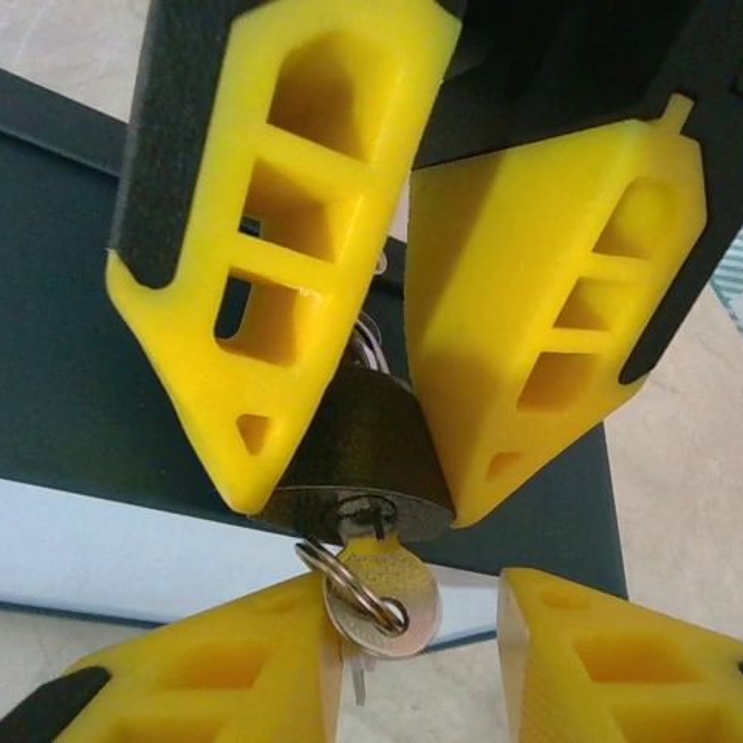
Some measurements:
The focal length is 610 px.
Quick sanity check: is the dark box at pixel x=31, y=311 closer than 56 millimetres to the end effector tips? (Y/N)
N.
